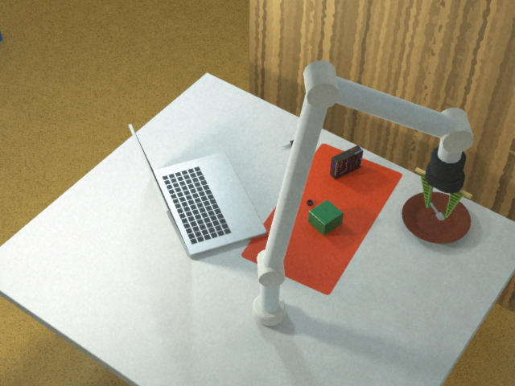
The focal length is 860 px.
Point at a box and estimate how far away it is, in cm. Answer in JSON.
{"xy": [325, 217], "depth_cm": 228.6}
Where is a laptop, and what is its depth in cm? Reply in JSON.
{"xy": [205, 203], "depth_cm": 235.8}
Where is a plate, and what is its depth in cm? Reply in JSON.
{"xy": [428, 222], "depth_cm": 233.5}
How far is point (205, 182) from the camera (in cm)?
241.1
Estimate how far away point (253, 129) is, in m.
2.58
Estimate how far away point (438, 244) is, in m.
2.29
